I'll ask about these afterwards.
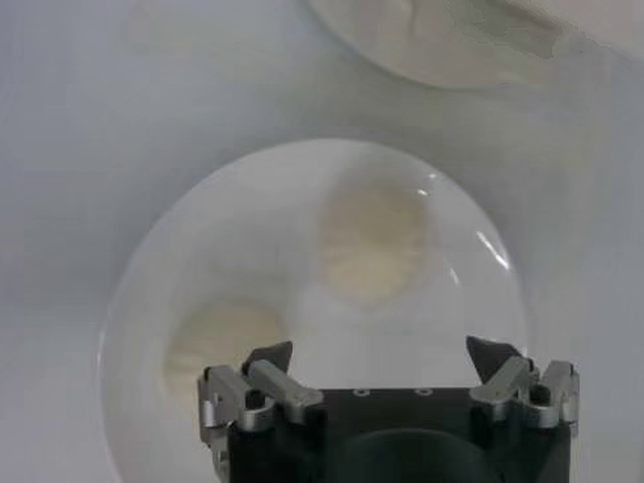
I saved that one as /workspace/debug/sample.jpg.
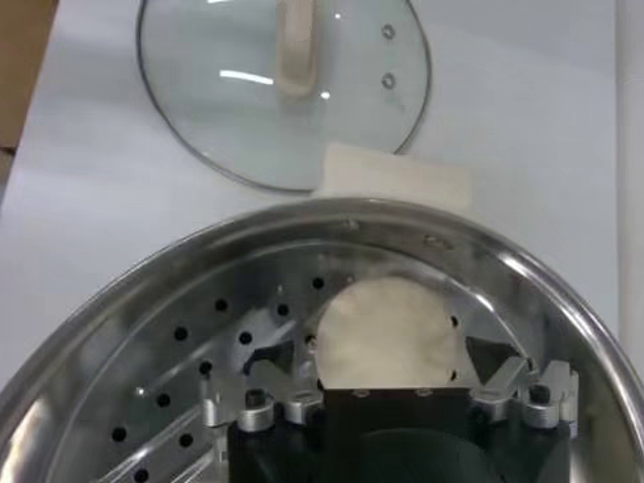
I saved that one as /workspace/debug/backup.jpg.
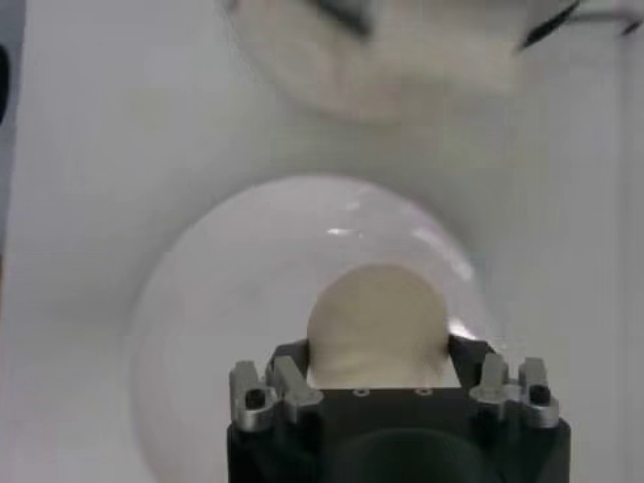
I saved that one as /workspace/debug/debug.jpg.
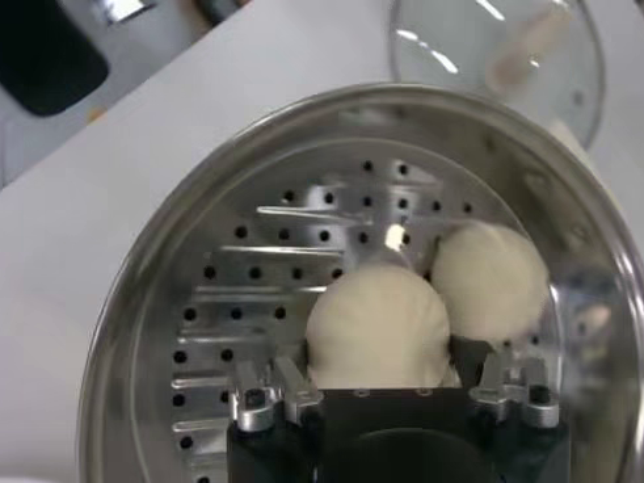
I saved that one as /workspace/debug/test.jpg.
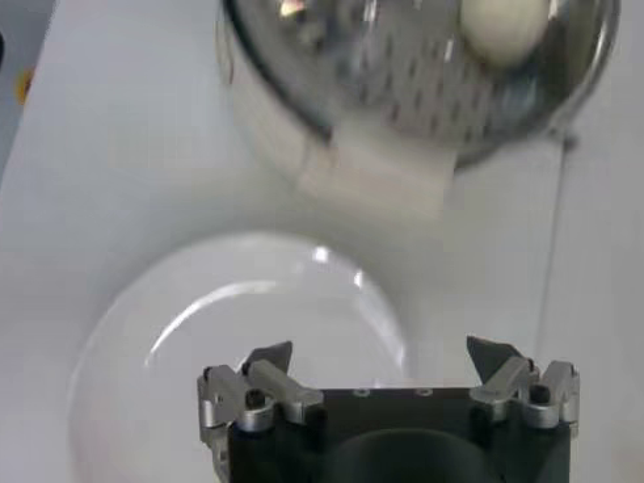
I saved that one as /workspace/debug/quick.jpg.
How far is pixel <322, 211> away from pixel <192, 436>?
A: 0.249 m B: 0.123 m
A
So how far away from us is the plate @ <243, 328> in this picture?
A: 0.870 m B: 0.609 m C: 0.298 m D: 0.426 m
D
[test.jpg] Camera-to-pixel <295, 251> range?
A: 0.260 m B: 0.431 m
A
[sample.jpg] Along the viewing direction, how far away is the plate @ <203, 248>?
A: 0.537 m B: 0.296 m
B
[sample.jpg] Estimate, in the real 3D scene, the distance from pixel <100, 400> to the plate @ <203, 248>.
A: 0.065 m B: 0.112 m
B
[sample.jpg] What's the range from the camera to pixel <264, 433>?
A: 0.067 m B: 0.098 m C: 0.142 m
C
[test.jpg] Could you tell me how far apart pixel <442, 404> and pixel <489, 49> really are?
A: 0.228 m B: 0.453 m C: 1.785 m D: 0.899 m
B
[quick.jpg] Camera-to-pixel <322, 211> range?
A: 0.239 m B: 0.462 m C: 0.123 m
B
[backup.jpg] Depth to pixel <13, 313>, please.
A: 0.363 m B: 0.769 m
A
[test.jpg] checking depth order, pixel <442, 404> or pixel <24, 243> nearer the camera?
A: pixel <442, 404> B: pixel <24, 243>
A
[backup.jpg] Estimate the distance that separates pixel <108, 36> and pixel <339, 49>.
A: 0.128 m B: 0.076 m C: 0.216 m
C
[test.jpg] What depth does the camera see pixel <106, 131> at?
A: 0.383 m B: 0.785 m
A
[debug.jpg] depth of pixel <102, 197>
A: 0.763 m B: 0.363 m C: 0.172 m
B
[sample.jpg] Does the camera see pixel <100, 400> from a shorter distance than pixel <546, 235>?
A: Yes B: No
A
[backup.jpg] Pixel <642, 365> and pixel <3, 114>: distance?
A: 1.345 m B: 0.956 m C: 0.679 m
A
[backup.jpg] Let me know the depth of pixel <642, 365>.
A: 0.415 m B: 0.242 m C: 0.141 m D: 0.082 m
A
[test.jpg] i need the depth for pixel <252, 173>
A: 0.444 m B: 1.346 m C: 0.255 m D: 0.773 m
C
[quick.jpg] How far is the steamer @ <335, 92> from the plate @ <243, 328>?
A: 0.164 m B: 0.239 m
B
